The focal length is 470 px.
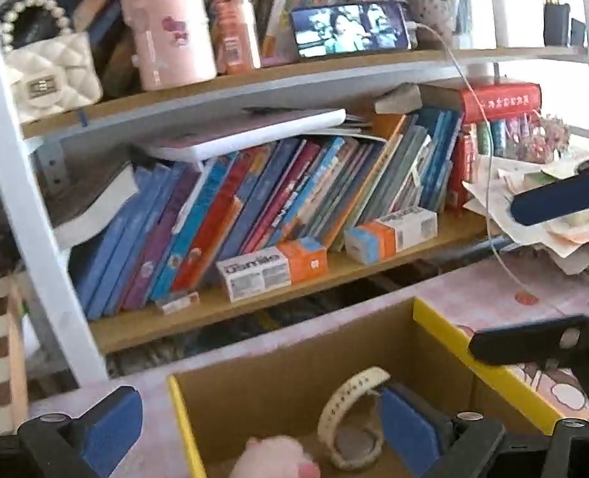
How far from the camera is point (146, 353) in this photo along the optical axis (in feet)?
2.045

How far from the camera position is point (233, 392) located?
38.0cm

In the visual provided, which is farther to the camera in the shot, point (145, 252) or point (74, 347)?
point (145, 252)

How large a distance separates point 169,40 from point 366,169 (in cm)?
34.6

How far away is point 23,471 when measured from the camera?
0.250 feet

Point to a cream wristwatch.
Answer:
[353, 419]

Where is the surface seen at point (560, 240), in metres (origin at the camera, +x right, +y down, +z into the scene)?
(0.355, -0.004, 0.562)

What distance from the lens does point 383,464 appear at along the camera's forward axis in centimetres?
38.2

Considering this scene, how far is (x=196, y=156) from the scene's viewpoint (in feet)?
1.566

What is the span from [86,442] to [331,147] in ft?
1.978

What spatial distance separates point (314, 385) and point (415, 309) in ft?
0.376

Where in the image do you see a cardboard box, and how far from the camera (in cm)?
(293, 381), 39.3 cm

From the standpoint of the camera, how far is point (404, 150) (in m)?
0.711

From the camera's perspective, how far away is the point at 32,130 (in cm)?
45.0

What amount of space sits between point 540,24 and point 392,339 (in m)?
0.577

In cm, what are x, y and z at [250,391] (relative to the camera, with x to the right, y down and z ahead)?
(-3.6, 12.8, 38.4)

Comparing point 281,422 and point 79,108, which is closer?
point 281,422

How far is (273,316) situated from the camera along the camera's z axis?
75.9cm

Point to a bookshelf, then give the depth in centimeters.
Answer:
(261, 221), 65.8 centimeters
